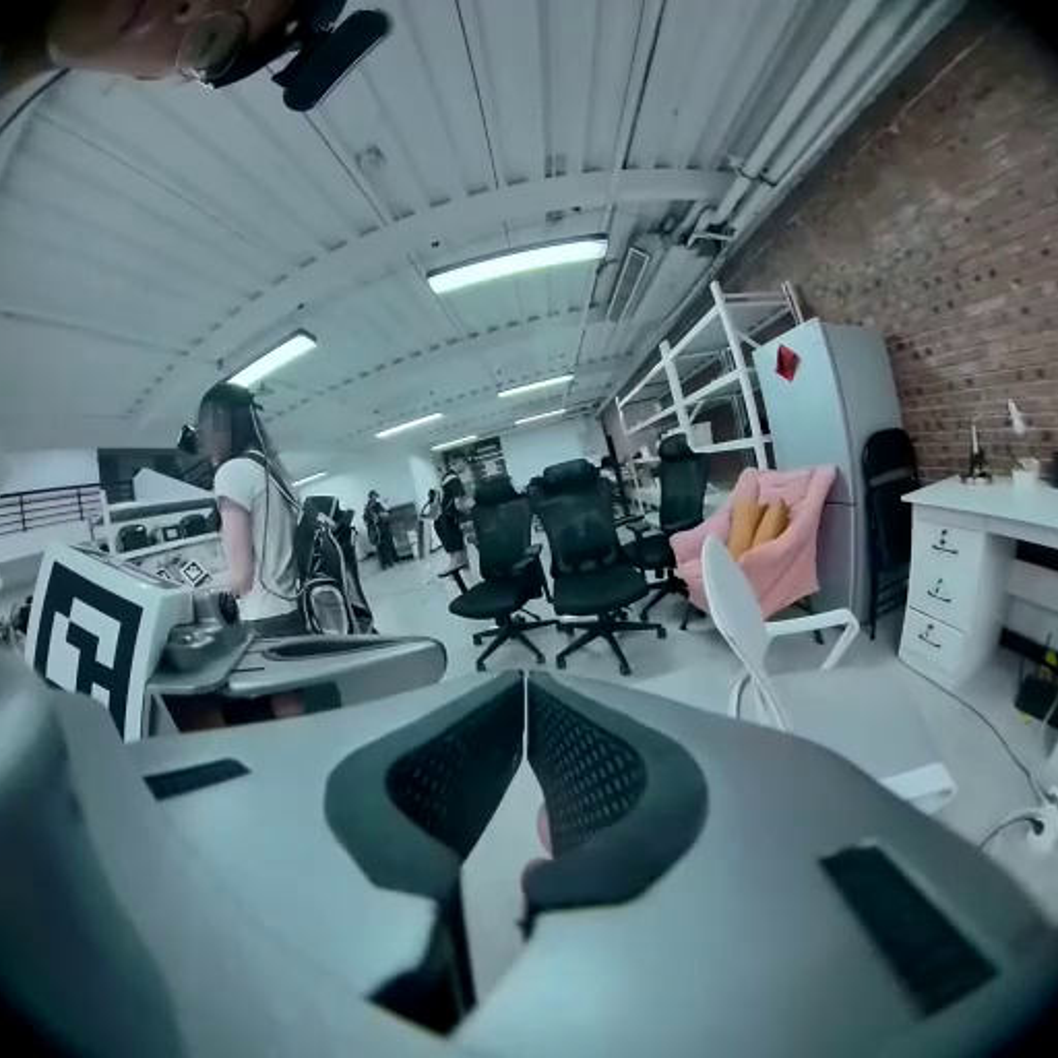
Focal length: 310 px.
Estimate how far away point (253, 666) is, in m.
0.095
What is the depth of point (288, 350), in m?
1.881
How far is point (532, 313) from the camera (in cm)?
314.0
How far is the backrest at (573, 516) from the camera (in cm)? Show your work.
Physical size ~ 44.3 cm
Edges: (541, 523), (610, 509)
Size in the image = sqrt((610 - 541)**2 + (523 - 509)**2) = 70 px
Distance = focal length * physical size / size in the image = 310 * 44.3 / 70 = 196.2 cm
